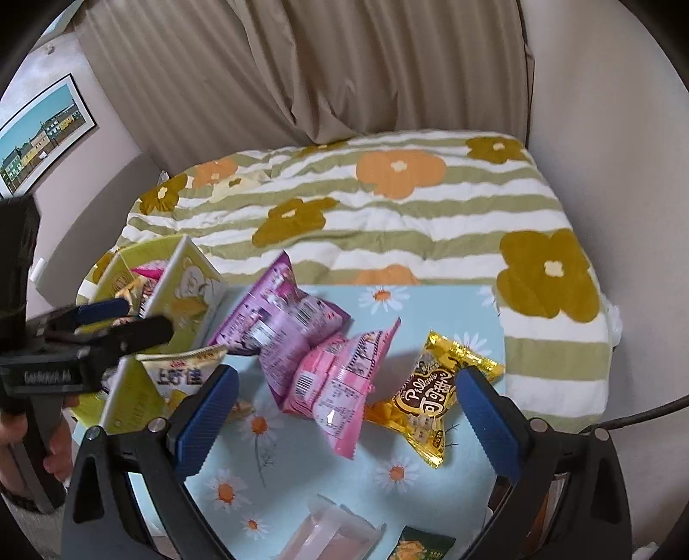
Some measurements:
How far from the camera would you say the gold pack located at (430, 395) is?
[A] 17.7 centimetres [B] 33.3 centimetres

[A] 17.7 centimetres

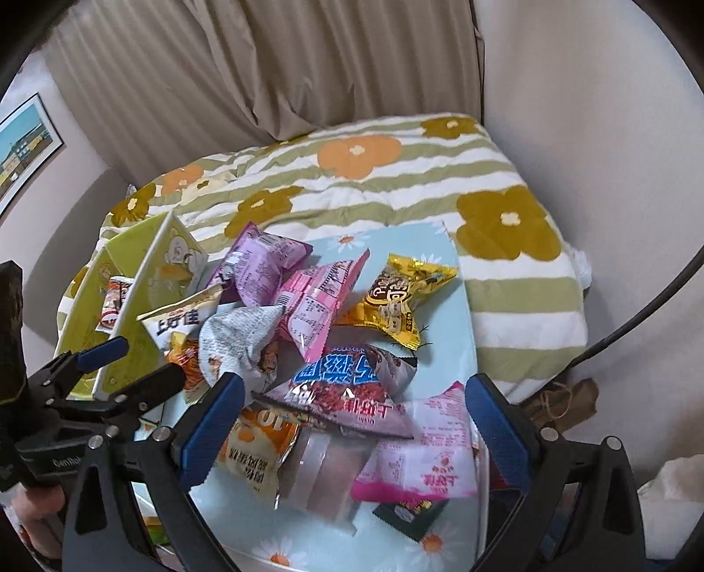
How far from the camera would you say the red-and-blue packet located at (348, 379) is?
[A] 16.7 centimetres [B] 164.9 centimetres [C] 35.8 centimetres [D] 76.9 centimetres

[A] 16.7 centimetres

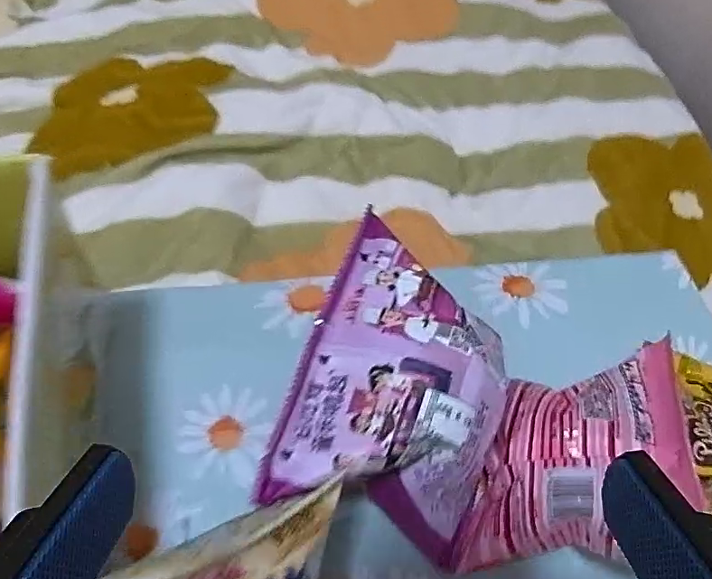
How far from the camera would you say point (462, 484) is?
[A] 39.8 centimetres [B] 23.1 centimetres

[B] 23.1 centimetres

